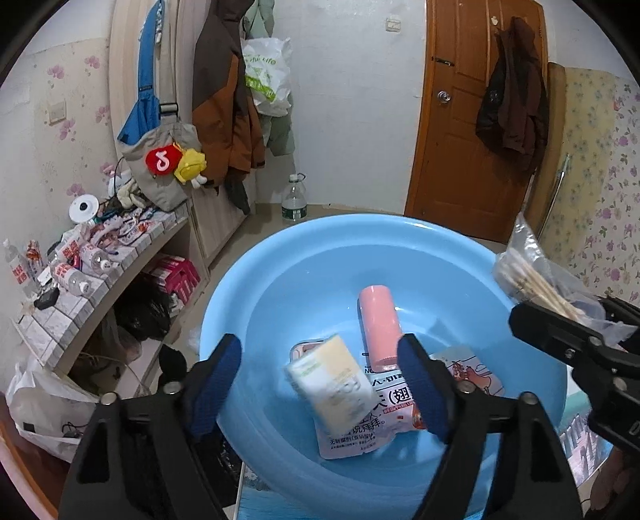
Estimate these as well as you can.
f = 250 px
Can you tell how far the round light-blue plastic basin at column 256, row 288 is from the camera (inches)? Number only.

7.1

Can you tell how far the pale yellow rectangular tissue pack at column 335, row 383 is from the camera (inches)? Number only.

6.0

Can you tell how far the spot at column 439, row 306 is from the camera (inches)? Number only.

9.4

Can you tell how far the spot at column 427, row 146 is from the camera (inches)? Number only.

48.1

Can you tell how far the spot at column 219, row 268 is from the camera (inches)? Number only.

46.7

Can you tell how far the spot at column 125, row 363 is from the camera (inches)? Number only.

25.4

